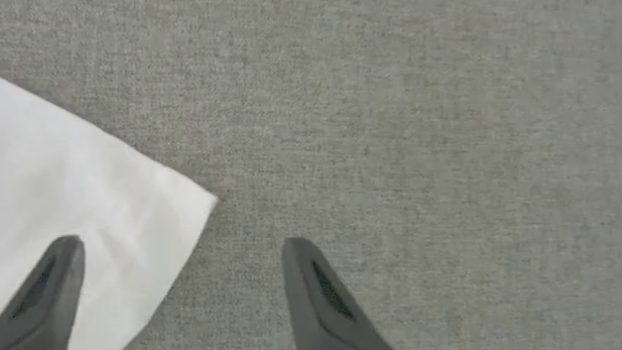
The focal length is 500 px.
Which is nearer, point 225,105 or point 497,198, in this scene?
point 225,105

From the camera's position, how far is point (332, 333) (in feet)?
0.278

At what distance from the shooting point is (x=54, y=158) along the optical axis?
0.125m

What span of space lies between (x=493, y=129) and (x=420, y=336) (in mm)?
70

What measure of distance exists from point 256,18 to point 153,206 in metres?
0.066

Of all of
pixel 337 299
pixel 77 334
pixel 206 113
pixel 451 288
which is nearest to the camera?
pixel 337 299

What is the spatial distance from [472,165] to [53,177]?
0.422 ft

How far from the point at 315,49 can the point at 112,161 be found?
0.072 metres

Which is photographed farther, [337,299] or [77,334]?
[77,334]

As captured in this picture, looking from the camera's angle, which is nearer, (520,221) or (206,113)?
(206,113)

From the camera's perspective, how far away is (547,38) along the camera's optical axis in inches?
7.62

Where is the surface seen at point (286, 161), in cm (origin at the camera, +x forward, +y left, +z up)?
(15.1, 0.8, 0.4)

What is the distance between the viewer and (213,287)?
13.9 centimetres

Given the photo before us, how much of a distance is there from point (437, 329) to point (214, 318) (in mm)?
68

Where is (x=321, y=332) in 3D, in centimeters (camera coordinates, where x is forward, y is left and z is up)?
(8.6, -0.1, -2.6)

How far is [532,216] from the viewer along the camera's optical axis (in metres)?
0.180

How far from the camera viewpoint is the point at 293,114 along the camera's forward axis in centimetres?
15.4

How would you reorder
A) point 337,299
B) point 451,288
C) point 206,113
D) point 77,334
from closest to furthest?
point 337,299, point 77,334, point 206,113, point 451,288

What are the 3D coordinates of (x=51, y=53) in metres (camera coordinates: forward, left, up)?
(0.130, 0.073, 0.035)

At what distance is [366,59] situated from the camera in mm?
166

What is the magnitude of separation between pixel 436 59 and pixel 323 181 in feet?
0.186

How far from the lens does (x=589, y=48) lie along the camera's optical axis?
20.0 centimetres

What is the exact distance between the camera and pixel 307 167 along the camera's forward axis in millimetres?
153
